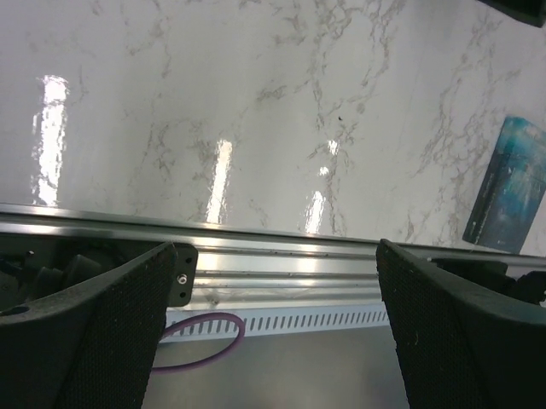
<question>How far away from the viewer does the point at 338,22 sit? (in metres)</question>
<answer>0.376 metres</answer>
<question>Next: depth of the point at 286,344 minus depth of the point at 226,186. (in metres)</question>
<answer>0.088 metres</answer>
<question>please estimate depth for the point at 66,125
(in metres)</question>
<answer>0.289 metres</answer>
